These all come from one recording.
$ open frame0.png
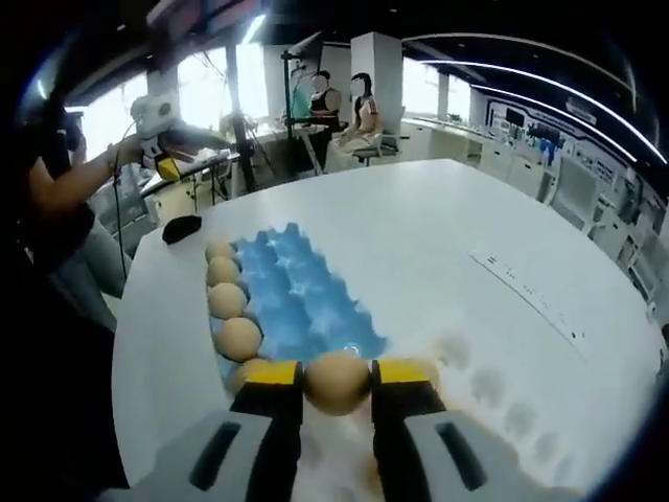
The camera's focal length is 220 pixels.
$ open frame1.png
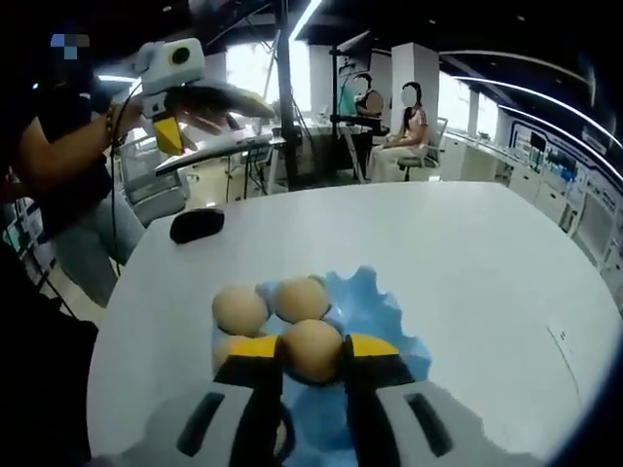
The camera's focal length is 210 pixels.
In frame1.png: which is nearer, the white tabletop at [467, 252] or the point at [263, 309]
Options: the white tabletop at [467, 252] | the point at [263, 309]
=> the point at [263, 309]
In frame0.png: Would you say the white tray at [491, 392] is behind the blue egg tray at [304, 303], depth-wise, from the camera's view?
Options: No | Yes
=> No
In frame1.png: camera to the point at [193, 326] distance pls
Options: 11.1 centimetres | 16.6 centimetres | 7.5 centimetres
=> 16.6 centimetres
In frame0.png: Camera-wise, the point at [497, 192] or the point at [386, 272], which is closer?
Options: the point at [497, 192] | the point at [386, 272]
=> the point at [386, 272]
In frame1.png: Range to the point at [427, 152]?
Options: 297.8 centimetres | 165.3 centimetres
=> 165.3 centimetres
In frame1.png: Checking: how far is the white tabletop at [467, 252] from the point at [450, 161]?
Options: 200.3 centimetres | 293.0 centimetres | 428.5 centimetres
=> 293.0 centimetres
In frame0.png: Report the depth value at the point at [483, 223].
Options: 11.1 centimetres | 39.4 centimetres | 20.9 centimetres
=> 39.4 centimetres
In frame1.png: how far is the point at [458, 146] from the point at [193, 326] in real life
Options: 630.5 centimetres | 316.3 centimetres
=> 316.3 centimetres
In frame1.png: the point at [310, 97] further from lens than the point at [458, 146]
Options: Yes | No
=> Yes
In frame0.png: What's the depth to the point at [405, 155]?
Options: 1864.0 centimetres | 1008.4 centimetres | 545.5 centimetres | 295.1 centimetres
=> 295.1 centimetres
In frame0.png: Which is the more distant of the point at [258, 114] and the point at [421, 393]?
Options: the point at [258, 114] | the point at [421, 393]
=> the point at [258, 114]
